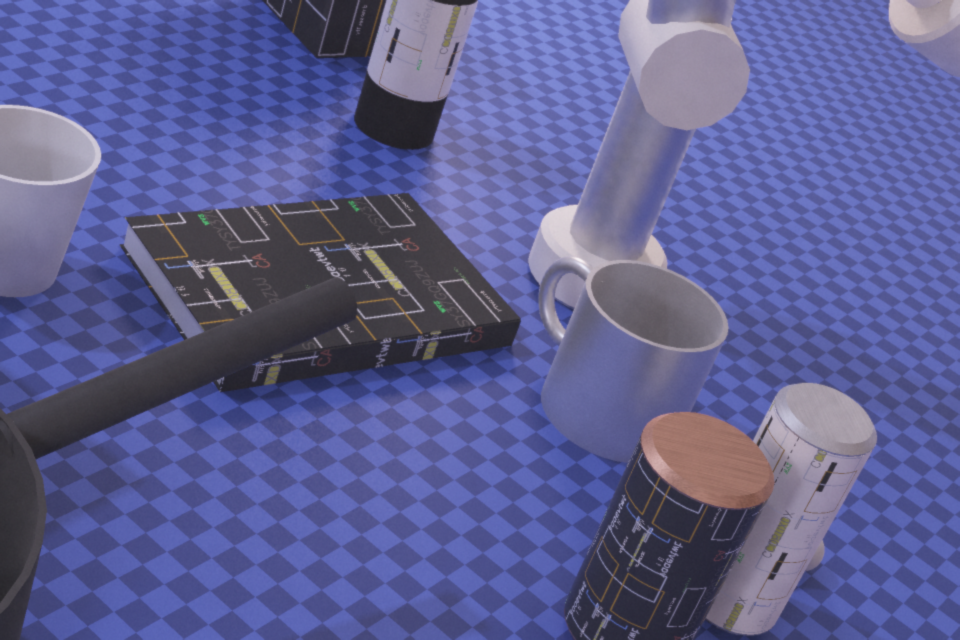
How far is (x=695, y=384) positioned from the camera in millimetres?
931

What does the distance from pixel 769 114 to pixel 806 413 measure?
654 mm

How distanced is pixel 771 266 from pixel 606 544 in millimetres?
454

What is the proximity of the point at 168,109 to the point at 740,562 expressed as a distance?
520 millimetres

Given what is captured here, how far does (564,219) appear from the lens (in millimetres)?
1084

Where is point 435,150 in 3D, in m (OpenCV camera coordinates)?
(-0.032, -0.122, 1.181)

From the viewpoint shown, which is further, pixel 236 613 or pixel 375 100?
pixel 375 100

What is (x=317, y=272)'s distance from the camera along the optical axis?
97.6 cm

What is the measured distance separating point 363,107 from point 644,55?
267 mm

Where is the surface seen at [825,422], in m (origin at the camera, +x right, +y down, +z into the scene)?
(0.167, 0.049, 0.795)

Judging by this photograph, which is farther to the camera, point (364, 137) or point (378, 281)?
point (364, 137)

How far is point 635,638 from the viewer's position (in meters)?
0.792

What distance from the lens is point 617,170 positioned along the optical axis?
1026 mm

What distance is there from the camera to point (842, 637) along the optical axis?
0.881 m

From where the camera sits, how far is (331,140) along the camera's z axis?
1.149 m

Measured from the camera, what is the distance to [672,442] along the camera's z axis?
76.5 centimetres

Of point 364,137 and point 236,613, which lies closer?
point 236,613

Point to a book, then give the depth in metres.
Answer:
(307, 249), 0.992 metres
